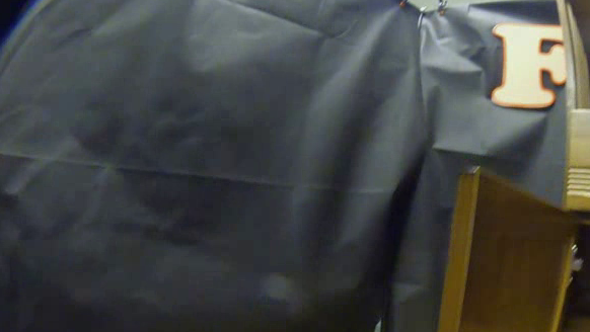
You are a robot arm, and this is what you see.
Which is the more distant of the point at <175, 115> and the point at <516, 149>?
The point at <516, 149>
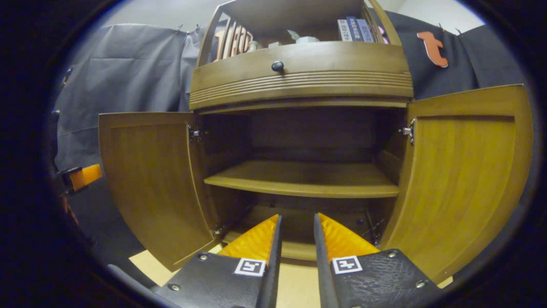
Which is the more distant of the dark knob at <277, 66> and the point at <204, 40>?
The point at <204, 40>
